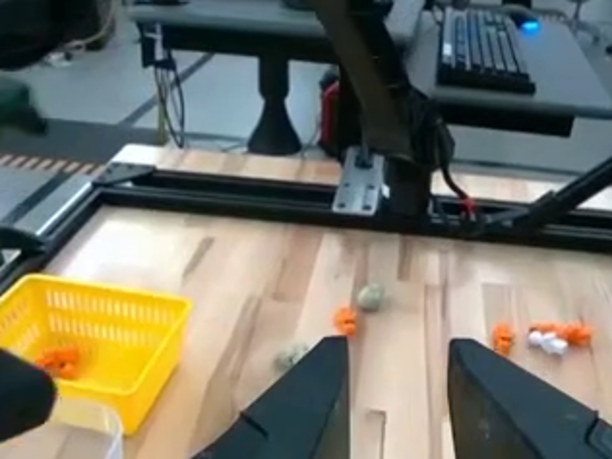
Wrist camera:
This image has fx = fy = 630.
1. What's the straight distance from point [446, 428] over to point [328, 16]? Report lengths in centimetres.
~33.9 centimeters
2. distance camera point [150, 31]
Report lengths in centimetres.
~109.5 centimeters
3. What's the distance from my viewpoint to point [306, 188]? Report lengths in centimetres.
~77.7 centimeters
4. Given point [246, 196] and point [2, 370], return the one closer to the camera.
point [2, 370]
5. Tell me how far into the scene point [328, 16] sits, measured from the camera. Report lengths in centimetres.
~50.9 centimeters
